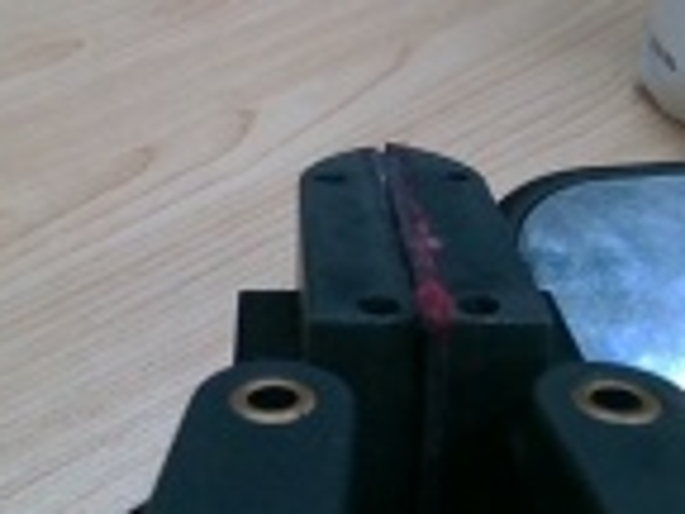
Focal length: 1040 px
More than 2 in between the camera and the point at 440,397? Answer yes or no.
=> Yes.
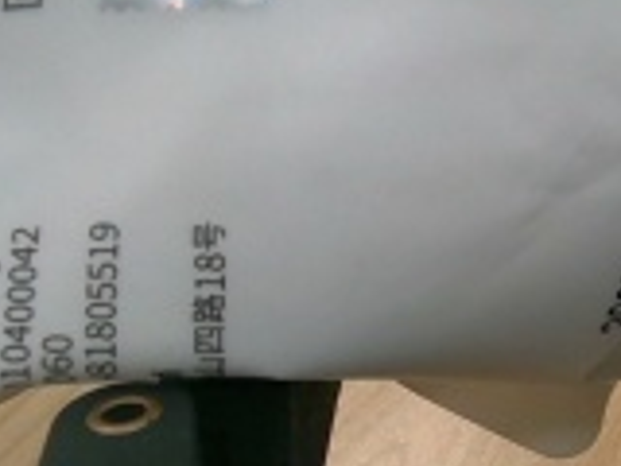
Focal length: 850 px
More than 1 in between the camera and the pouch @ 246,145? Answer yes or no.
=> Yes.
